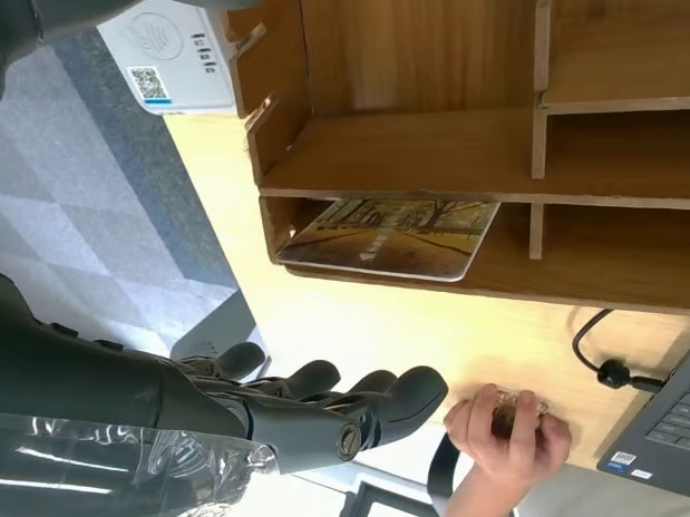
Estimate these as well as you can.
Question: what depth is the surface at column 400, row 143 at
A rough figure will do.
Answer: Approx. 19cm.

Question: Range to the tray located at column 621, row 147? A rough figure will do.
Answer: Approx. 16cm.

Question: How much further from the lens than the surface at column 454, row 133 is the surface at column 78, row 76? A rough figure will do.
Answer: Approx. 129cm.

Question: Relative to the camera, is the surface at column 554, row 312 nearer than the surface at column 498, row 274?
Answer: No.

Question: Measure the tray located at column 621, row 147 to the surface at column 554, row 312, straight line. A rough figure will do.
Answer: Approx. 25cm.

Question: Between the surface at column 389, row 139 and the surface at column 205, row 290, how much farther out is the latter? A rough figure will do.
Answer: Approx. 209cm.

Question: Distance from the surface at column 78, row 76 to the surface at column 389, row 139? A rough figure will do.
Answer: Approx. 164cm.

